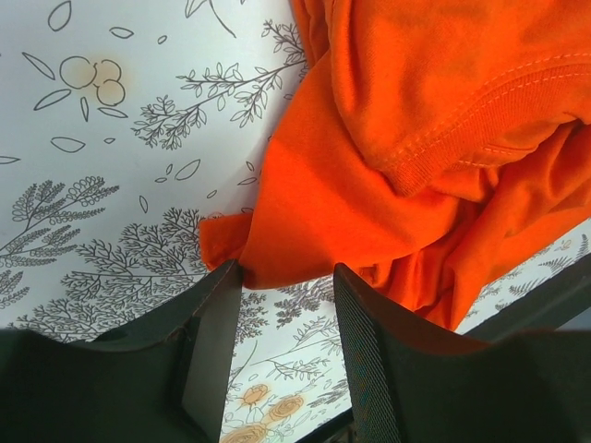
Point (487, 137) appears at a camera distance of 0.128 m.
The depth of point (283, 424) exceeds that of point (467, 291) by 0.098 m.
The depth of point (158, 211) is 0.138 m.
distance from point (387, 209) to point (283, 424) is roughly 0.211 m
Along the camera's viewing axis, point (258, 86) is 0.126 m out.
Between point (487, 137) and point (258, 86), the distance is 0.083 m.
The depth at point (17, 258) is 0.128 m.
